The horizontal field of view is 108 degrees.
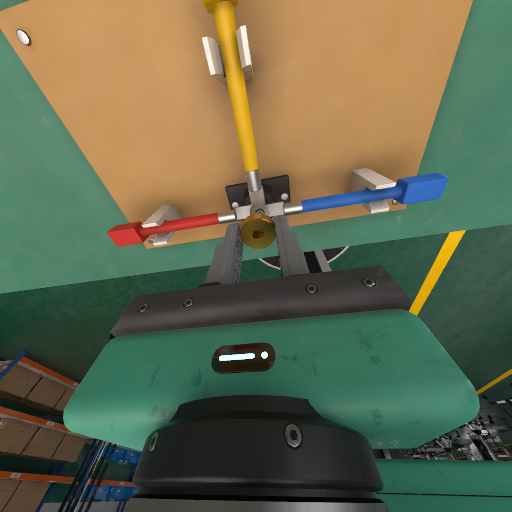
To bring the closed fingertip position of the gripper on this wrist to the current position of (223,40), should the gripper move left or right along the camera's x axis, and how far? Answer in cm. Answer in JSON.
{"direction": "left", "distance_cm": 2.2}

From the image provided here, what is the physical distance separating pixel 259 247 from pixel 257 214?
29 millimetres

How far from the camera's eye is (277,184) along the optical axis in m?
0.205

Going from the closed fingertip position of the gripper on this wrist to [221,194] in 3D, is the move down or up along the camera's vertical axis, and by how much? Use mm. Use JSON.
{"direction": "up", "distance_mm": 50}

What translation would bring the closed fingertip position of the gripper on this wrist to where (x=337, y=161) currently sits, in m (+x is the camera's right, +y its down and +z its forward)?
(0.084, -0.077, 0.033)

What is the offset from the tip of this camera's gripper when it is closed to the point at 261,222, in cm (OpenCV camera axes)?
(0.2, -0.4, -1.4)

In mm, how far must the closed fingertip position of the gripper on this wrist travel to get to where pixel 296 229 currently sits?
108

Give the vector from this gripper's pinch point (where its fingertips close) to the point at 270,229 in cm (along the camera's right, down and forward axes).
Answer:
(1.0, 0.1, -1.0)

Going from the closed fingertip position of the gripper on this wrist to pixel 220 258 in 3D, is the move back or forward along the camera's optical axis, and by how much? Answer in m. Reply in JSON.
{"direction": "back", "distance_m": 0.043}

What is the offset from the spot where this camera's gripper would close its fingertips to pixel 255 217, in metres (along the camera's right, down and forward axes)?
(-0.002, -0.008, -0.014)

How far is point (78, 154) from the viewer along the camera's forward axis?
203mm

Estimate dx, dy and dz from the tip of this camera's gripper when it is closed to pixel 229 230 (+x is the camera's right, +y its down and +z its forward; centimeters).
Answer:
(-2.3, 0.3, -1.4)

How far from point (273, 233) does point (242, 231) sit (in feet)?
0.085

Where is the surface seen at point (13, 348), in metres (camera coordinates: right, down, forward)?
(-3.011, 1.149, 2.301)

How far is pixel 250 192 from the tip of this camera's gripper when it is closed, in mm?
40

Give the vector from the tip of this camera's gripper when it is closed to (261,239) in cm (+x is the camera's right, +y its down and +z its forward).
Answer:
(0.3, 0.9, -0.4)

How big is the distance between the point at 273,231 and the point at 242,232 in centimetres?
2.6

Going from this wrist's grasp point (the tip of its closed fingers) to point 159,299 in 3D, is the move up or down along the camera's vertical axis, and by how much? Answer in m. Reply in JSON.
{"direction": "down", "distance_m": 0.043}

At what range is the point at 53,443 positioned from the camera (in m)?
2.523

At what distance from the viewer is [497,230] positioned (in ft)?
3.945
